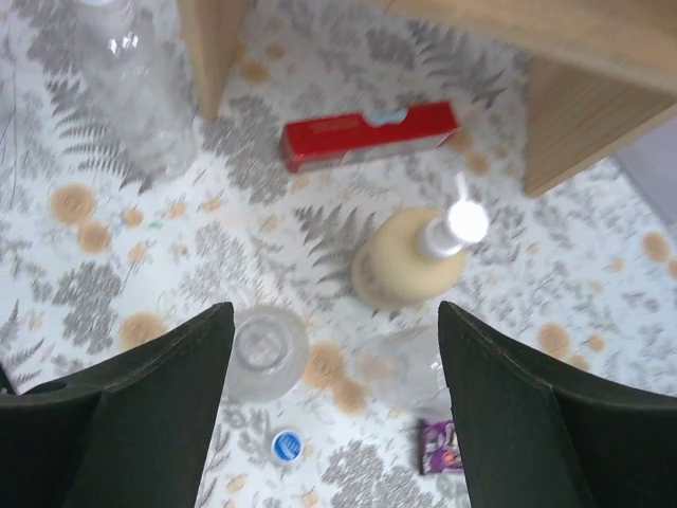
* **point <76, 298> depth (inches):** 15.1
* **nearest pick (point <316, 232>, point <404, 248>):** point <404, 248>
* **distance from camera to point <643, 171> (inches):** 21.2
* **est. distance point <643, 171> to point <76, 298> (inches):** 26.7
